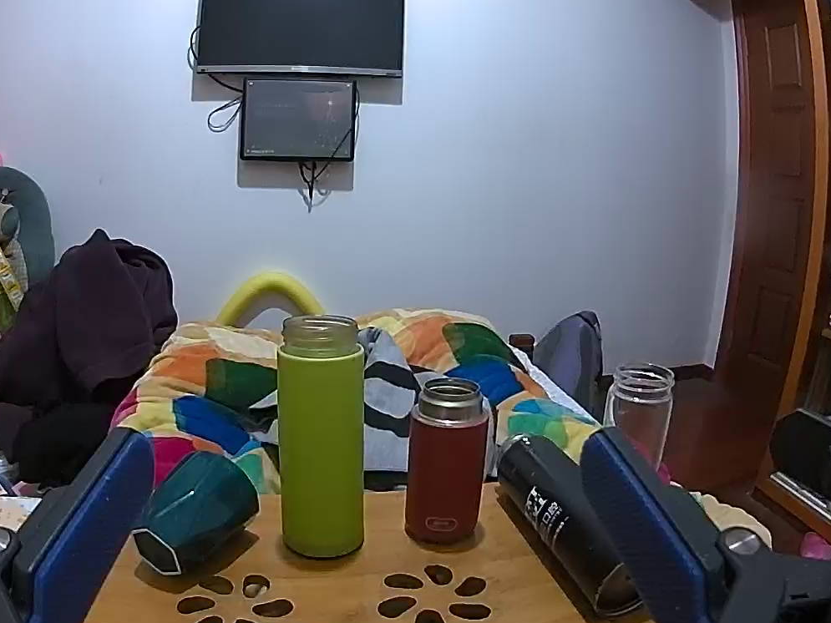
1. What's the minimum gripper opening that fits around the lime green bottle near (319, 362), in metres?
0.060 m
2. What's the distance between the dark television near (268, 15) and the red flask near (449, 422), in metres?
1.715 m
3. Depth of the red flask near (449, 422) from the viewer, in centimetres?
36.3 cm
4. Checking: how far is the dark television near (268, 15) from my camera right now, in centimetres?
163.8 cm
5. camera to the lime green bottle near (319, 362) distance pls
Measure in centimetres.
33.6 cm
